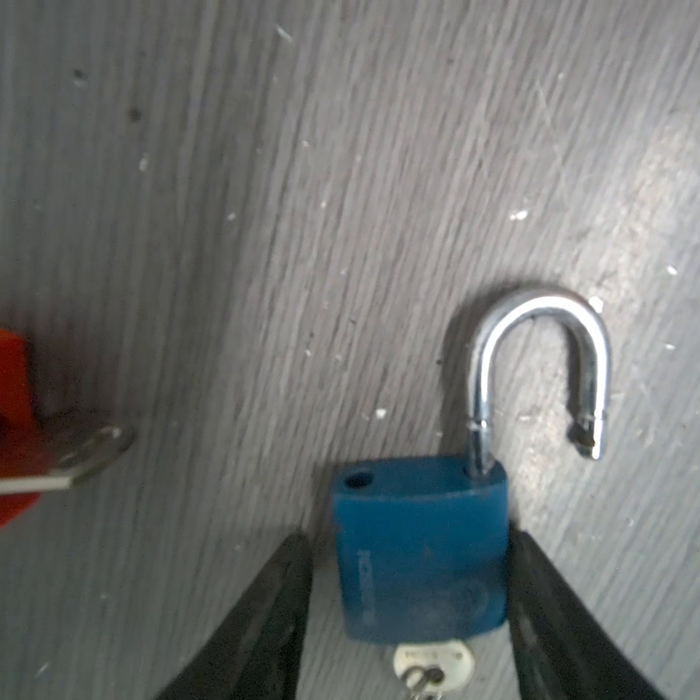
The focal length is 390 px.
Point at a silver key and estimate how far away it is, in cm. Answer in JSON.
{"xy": [429, 663], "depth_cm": 10.2}
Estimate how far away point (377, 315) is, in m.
0.085
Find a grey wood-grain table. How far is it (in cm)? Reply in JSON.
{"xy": [193, 182], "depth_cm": 7.9}
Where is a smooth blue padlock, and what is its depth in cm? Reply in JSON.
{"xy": [420, 558], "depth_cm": 8.4}
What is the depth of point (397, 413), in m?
0.090
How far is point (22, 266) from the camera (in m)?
0.083
